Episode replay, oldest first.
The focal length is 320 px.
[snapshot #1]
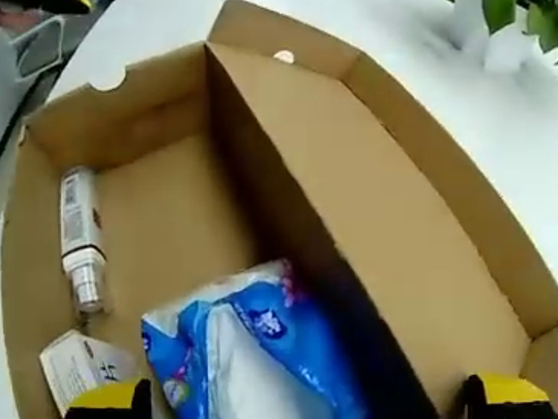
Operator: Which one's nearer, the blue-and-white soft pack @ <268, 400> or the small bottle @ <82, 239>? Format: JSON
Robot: {"value": "blue-and-white soft pack"}
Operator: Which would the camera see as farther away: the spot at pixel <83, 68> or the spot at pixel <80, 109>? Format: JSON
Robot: {"value": "spot at pixel <83, 68>"}
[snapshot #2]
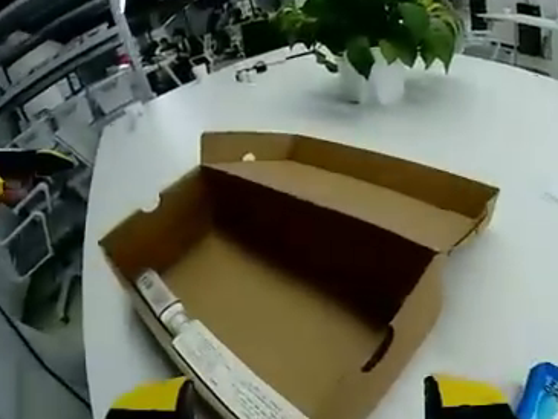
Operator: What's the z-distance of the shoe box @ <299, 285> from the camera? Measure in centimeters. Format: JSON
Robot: {"value_cm": 30.5}
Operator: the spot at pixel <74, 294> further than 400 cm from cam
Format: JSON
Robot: {"value": false}
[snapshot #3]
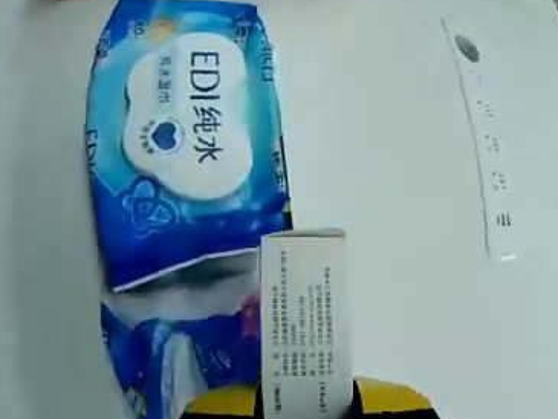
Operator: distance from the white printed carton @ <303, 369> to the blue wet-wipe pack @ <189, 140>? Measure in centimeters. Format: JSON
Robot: {"value_cm": 13.3}
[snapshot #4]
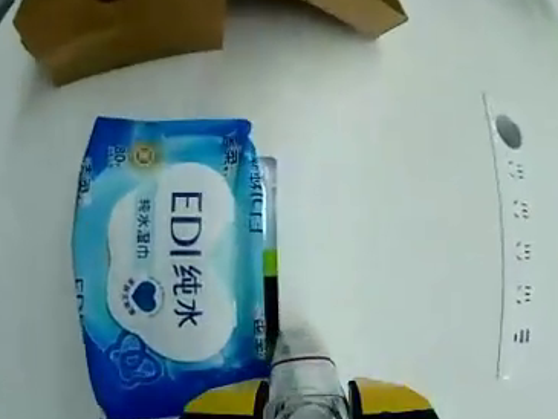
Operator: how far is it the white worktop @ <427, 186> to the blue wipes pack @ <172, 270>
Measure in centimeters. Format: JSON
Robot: {"value_cm": 20.2}
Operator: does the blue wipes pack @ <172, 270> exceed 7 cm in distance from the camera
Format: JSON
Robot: {"value": true}
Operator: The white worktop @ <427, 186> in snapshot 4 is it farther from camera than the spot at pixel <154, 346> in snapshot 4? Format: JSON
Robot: {"value": true}
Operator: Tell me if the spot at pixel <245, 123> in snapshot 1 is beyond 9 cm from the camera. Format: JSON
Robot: {"value": true}
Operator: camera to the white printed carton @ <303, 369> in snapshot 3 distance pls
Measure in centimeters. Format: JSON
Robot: {"value_cm": 8.8}
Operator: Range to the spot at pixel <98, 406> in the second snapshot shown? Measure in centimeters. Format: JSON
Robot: {"value_cm": 24.5}
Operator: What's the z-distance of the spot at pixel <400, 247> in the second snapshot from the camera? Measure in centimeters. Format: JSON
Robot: {"value_cm": 20.6}
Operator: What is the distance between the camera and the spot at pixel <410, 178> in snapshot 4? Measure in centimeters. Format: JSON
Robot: {"value_cm": 24.3}
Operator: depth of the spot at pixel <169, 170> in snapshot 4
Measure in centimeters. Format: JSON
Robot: {"value_cm": 18.1}
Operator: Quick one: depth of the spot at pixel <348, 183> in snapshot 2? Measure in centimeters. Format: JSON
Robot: {"value_cm": 35.9}
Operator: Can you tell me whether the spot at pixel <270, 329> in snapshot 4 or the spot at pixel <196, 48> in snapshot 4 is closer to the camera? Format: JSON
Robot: {"value": "spot at pixel <270, 329> in snapshot 4"}
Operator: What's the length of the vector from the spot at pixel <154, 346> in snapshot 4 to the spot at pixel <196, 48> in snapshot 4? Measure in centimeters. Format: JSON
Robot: {"value_cm": 22.2}
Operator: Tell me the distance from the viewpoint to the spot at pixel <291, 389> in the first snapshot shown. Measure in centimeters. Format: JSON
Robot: {"value_cm": 12.2}
